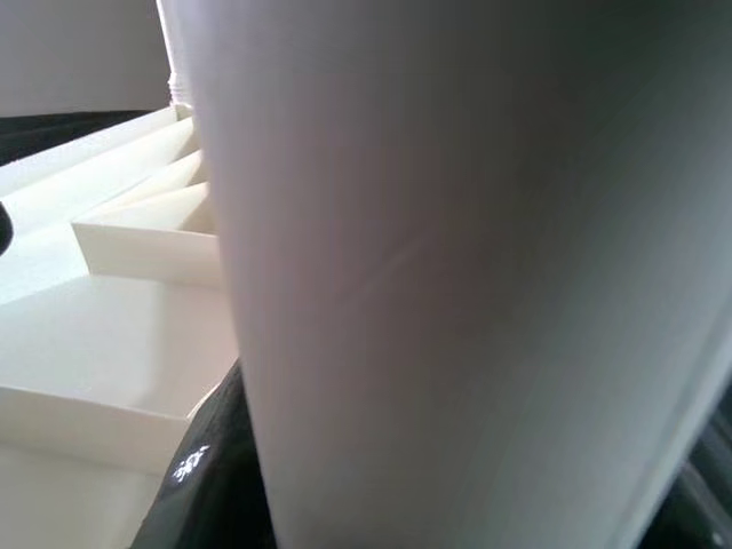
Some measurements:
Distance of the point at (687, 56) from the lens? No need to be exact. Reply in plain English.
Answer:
It's roughly 4 cm from the lens.
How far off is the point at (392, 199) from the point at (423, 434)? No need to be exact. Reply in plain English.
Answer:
Estimated: 3 cm.
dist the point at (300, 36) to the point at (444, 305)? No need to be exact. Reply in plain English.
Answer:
That's roughly 3 cm.
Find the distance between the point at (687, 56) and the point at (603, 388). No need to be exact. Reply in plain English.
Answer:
Just about 4 cm.
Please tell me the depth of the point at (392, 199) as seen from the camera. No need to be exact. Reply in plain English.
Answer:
Close to 5 cm.
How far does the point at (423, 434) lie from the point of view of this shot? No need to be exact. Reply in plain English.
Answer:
Close to 6 cm.
